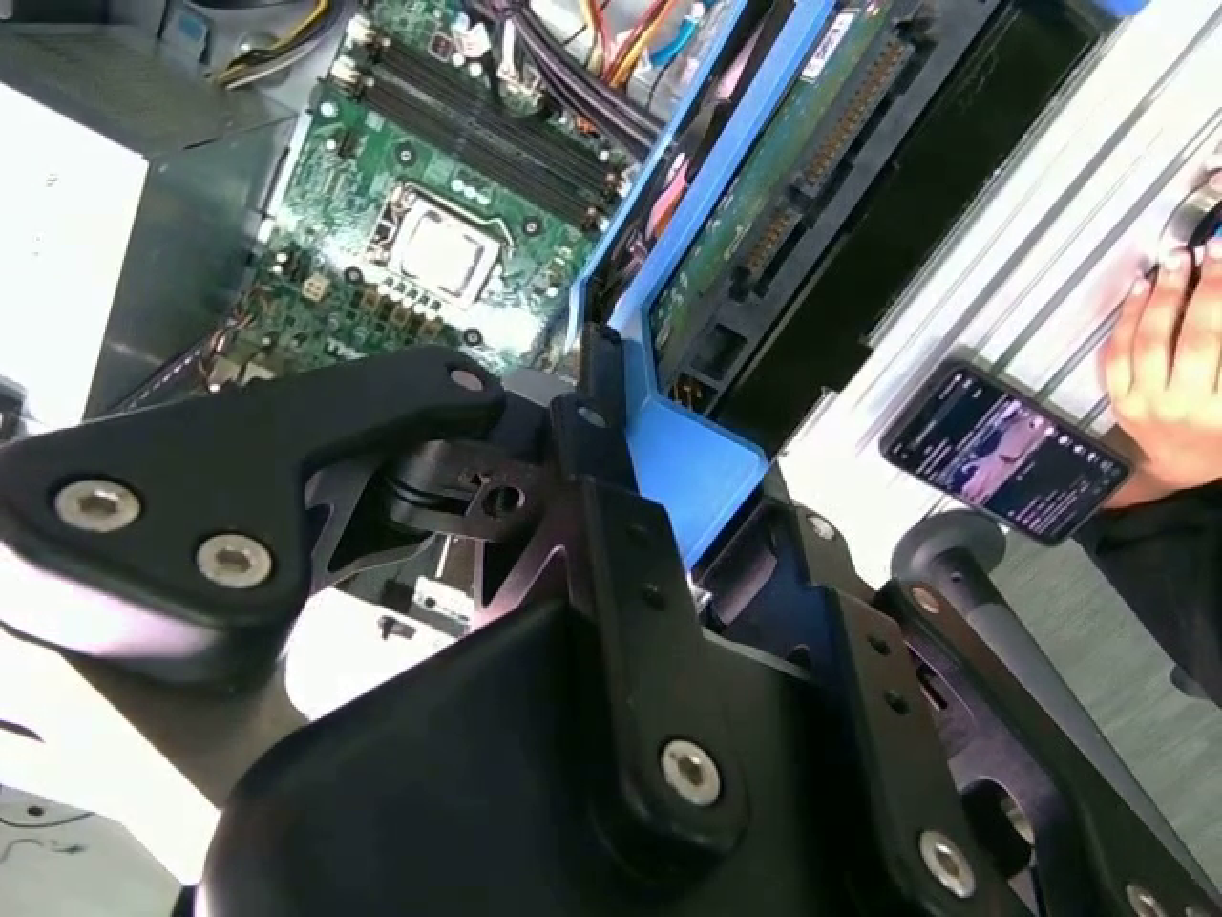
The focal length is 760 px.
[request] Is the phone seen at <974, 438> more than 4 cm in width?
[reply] Yes
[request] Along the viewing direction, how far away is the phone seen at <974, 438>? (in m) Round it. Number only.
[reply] 0.48
